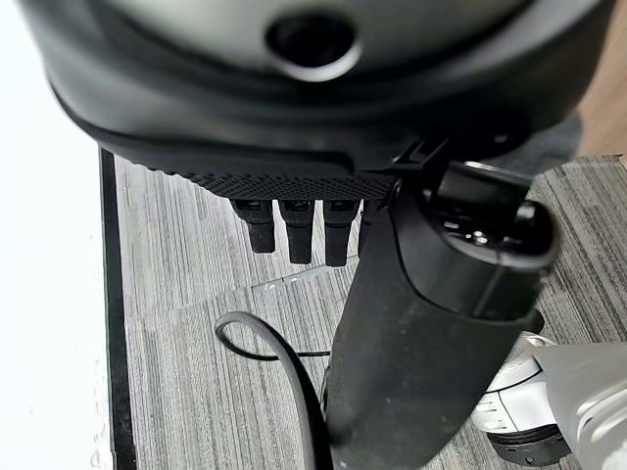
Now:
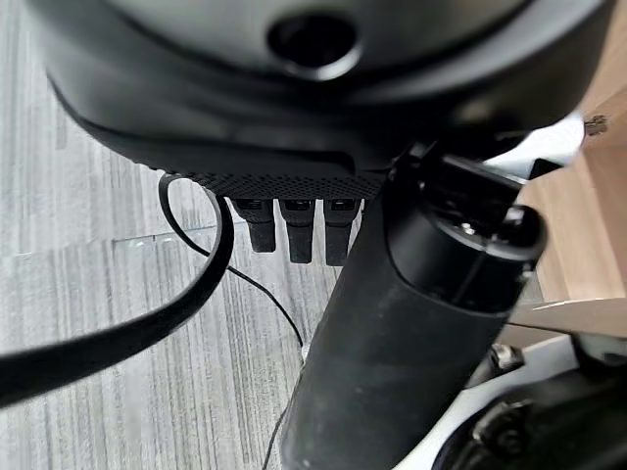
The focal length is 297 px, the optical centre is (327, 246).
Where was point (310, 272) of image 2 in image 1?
hidden
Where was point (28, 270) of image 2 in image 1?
[189, 319]
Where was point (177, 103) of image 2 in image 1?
on the gripper
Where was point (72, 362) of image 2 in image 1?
on the gripper
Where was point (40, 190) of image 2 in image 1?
[191, 253]
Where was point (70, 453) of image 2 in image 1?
out of view
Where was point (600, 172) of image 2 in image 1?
out of view
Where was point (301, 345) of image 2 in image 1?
hidden
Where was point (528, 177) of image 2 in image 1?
on the gripper
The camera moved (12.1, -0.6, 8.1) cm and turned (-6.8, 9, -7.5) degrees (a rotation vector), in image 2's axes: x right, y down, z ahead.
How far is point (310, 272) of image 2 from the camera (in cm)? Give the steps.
In image 1: hidden, so can't triangulate
Estimated depth ≈ 56.5 cm
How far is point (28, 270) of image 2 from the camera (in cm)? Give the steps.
In image 1: (189, 319)
Lens distortion: small
Corrected for the turn = (189, 319) rotated by (6.8, -9, 7.5) degrees = (124, 265)
Parallax in x = 124 − 28 = 96 px
Pixels from centre = 124 − 327 = -203 px
Depth = (focal length × move right − pixels from centre × move ahead) / parallax = (297 × 12.1 − (-203) × 8.1) / 96 = (3593.7 − (-1644.3)) / 96 = 5238 / 96 = 54.6 cm
